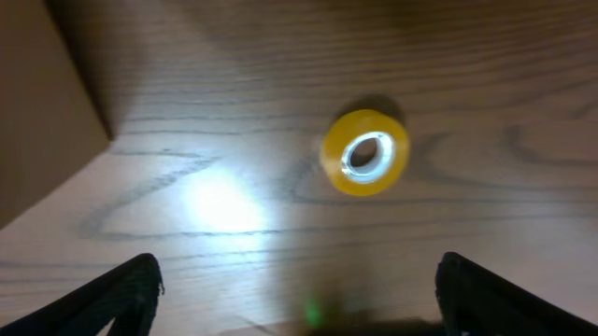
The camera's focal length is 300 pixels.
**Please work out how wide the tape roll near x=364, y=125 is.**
5.5 cm.

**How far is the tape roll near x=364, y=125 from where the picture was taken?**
19.1 cm.

